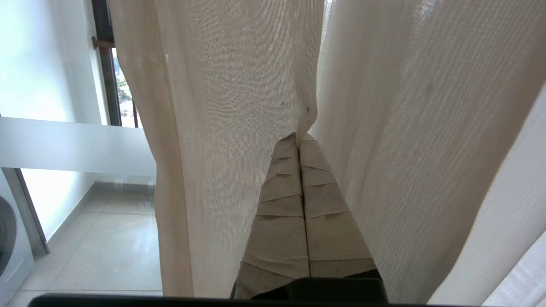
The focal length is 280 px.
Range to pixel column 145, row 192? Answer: 189.4 cm
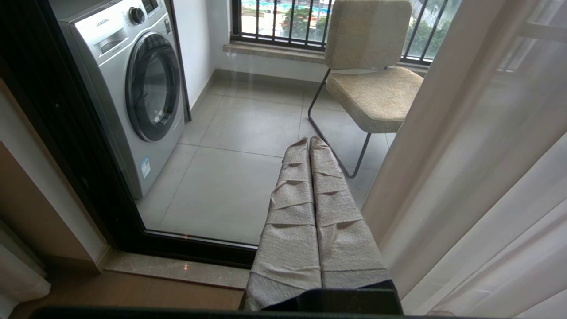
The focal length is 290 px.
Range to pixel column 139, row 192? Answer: 119.7 cm
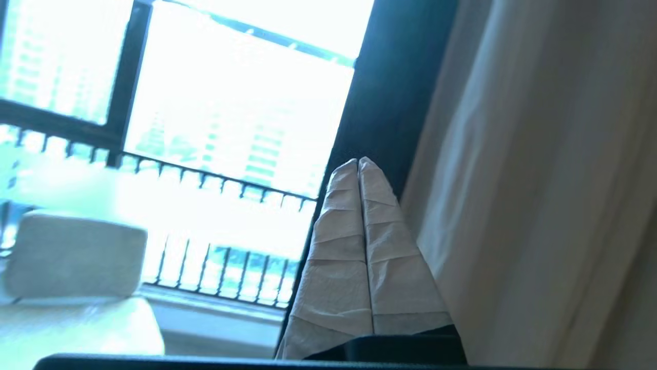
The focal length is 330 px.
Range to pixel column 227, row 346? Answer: 166.5 cm
